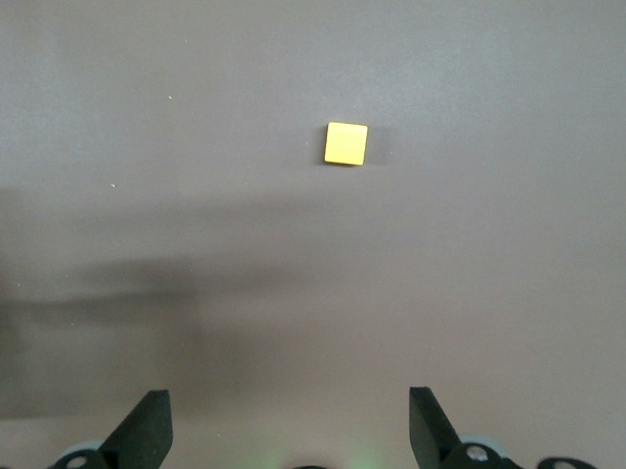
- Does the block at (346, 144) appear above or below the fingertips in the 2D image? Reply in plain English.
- The block at (346, 144) appears above the fingertips in the 2D image.
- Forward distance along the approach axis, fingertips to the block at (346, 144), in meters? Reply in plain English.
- Looking down the gripper's axis, the fingertips are behind the block at (346, 144) by 0.380 m.
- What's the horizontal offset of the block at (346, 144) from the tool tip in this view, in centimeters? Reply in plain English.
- Laterally, the block at (346, 144) lies away from the gripper tips by 5.2 cm right.
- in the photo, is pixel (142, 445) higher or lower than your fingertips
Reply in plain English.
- Pixel (142, 445) is lower in the photo.
